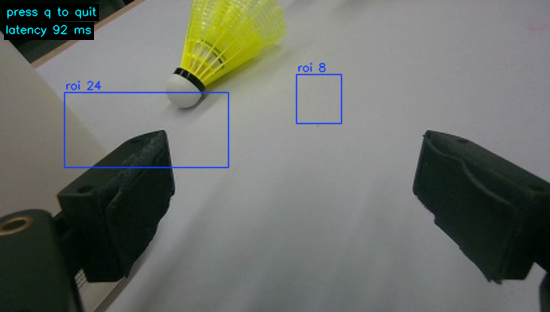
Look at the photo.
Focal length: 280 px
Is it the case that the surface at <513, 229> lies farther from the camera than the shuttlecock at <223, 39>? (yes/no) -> no
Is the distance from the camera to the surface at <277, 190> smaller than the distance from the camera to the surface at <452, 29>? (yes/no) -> yes
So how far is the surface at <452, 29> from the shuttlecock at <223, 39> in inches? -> 7.2 in
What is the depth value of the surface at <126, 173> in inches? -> 2.9 in
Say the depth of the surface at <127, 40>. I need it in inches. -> 13.6 in
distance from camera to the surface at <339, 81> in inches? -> 8.2 in
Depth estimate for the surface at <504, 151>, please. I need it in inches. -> 5.6 in
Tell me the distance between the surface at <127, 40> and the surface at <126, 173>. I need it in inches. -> 13.4 in
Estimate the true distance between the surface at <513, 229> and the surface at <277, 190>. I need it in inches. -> 4.2 in
